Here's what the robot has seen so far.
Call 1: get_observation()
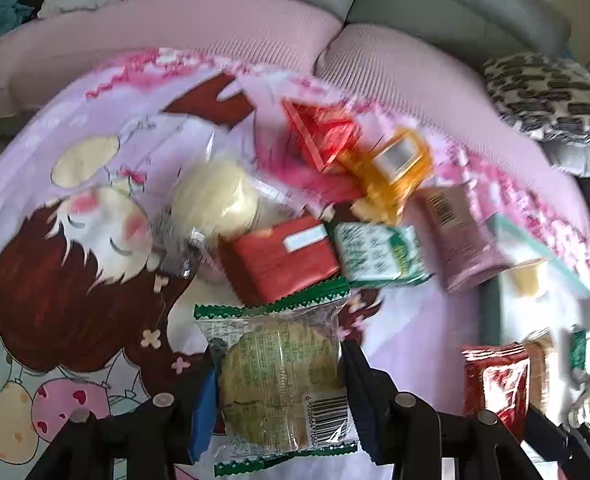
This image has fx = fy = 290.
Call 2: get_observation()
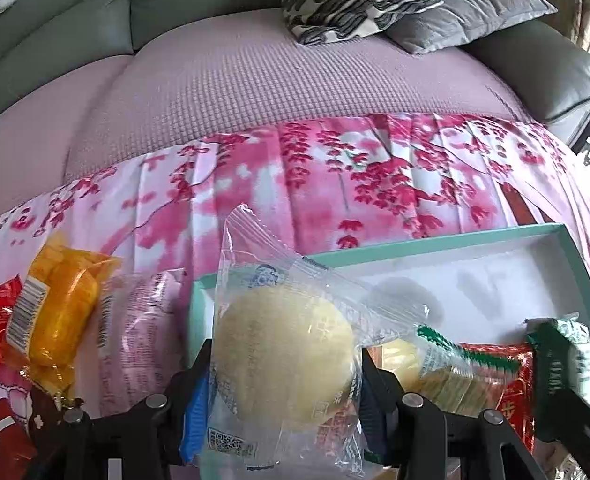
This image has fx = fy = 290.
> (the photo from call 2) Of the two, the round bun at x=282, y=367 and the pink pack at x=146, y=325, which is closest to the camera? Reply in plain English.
The round bun, it seems.
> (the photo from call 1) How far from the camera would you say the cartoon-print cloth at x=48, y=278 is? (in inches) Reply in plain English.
Around 5.6 in.
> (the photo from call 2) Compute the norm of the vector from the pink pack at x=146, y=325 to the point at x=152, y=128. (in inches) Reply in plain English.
Around 9.5 in.
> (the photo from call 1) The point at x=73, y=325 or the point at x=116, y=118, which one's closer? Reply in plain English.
The point at x=73, y=325, I think.
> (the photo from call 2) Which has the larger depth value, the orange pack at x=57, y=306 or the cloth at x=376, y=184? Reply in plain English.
That would be the cloth.
